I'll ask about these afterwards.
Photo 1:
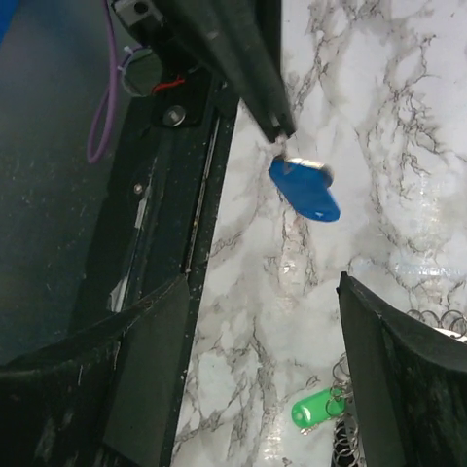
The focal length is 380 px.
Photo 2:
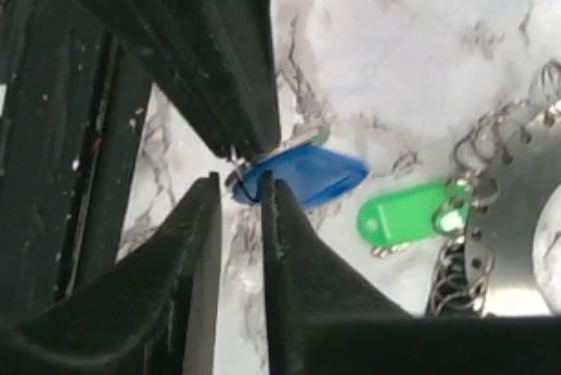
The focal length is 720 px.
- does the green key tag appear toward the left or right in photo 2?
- Right.
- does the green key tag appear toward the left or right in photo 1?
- Right.
